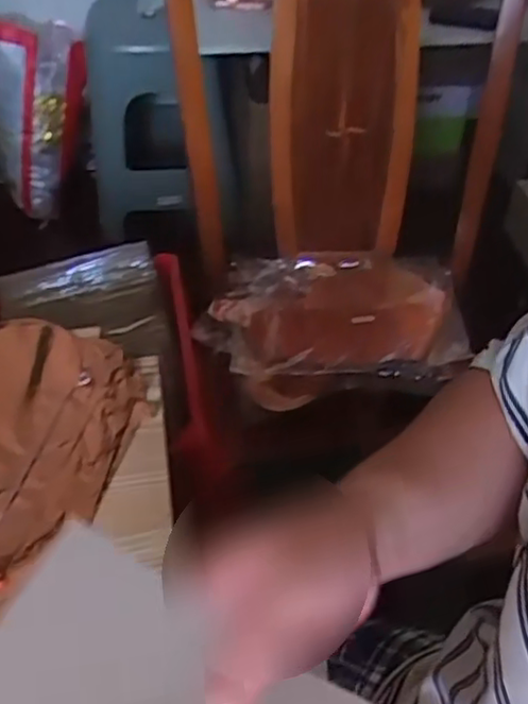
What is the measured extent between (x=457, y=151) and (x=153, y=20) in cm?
113.8

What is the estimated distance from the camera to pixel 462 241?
1.046m

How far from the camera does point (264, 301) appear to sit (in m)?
1.020

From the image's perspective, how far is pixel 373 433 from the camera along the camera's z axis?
33.86 inches

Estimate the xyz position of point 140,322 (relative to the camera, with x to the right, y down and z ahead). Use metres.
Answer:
(-0.152, -0.036, 0.895)

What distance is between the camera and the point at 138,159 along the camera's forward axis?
236.1cm

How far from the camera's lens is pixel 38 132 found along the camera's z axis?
235.3 cm

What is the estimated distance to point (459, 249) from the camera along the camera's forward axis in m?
1.046

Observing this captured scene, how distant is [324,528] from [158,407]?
228 millimetres

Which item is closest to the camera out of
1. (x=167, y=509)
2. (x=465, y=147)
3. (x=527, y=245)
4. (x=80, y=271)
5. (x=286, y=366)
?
(x=167, y=509)

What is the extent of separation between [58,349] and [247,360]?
1.235ft

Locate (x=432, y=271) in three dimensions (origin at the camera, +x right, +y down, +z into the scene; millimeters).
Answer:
(253, -121, 1065)

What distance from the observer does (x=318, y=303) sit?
102.2 cm

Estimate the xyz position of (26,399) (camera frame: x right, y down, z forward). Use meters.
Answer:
(-0.175, 0.036, 0.536)

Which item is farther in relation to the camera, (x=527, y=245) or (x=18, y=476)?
(x=527, y=245)

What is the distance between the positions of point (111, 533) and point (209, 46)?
1632 mm

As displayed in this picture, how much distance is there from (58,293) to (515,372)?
0.714m

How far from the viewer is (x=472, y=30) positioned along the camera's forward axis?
2.036 meters

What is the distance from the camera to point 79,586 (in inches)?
11.14

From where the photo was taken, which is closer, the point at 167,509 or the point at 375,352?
the point at 167,509

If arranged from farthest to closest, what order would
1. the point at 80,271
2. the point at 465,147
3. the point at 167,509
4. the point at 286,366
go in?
1. the point at 465,147
2. the point at 80,271
3. the point at 286,366
4. the point at 167,509

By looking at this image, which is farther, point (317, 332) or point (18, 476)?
point (317, 332)

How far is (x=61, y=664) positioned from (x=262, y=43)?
6.162 feet
